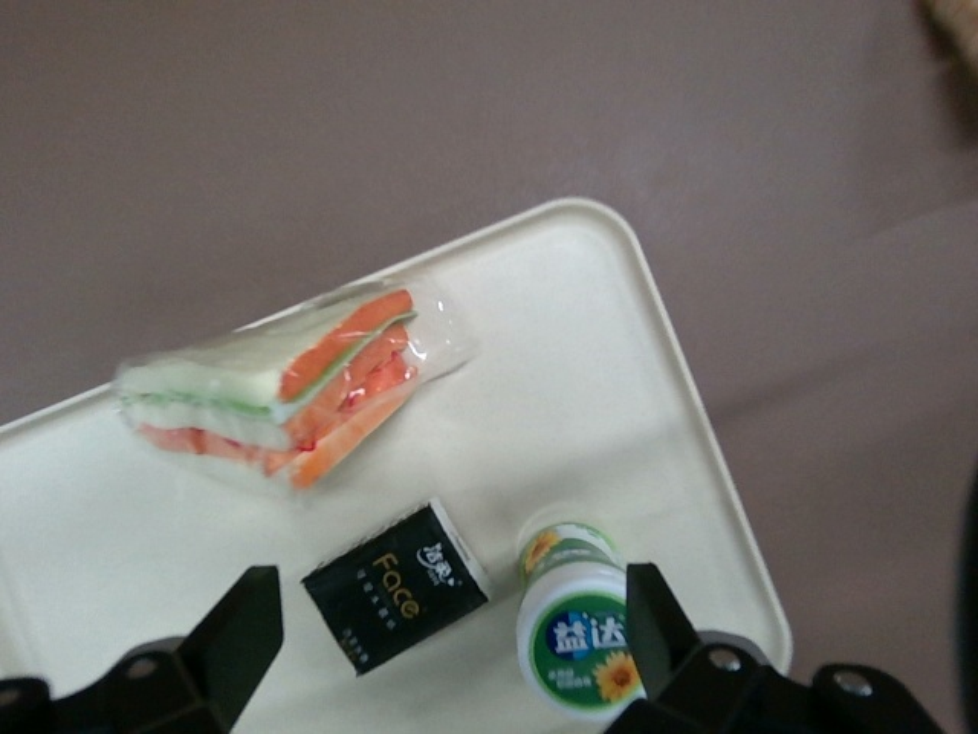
- To center the green gum on the gripper's axis, what sideways and vertical motion is required (cm)? Return JSON. Count right and down as positive.
- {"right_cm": 4.0, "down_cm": 4.9}
- Give me the in-plane correction for aiming the gripper at the black packet. Use cm. Return JSON. Use signs: + is right and down.
- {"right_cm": -3.7, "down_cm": 6.2}
- How far is it, along the gripper's heading, from the fingertips to the black packet (cm)? Return JSON.
- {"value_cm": 10.9}
